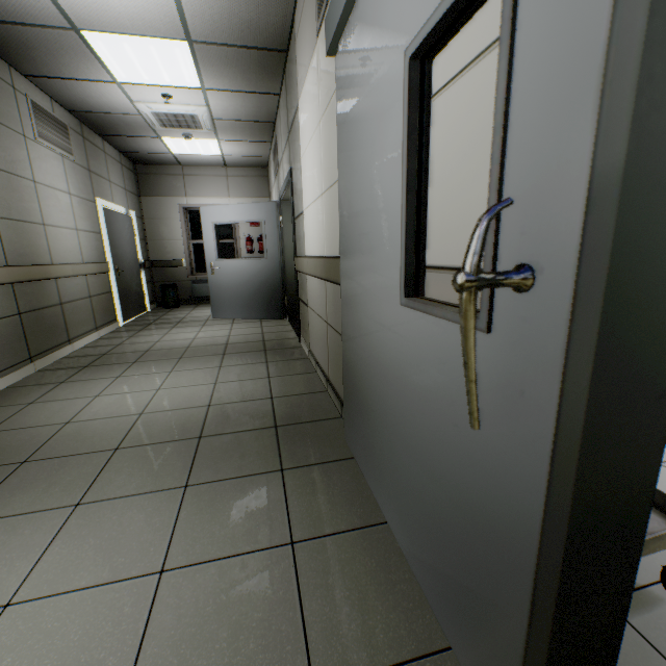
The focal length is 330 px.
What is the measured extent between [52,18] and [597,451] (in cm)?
488

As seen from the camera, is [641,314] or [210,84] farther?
[210,84]

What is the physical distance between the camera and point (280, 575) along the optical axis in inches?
49.0

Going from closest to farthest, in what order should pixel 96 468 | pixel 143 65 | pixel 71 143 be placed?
pixel 96 468
pixel 143 65
pixel 71 143

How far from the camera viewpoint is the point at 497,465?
729 mm

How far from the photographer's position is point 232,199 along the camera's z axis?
829 centimetres

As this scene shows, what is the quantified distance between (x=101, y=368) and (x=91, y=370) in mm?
95

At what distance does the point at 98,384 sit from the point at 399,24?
11.9 ft

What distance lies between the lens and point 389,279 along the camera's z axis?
1.22 meters

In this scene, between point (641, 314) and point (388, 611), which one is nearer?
point (641, 314)

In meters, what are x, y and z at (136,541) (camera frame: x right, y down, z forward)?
(-0.83, 0.89, 1.42)

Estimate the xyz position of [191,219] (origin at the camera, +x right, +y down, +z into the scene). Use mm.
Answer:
(-3530, -2852, 8336)

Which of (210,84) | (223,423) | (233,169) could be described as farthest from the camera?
(233,169)

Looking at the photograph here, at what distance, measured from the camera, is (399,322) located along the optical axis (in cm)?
117

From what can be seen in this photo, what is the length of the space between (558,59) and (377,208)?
79cm

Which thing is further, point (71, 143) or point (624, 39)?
point (71, 143)

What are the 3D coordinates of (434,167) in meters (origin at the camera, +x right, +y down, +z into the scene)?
(0.31, -0.51, 1.02)

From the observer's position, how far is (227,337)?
16.3 ft

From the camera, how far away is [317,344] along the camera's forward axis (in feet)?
10.8

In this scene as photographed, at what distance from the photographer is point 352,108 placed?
1.48 meters

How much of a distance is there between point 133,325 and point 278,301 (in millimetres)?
2716

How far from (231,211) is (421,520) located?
5804mm

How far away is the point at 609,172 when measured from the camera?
1.61ft
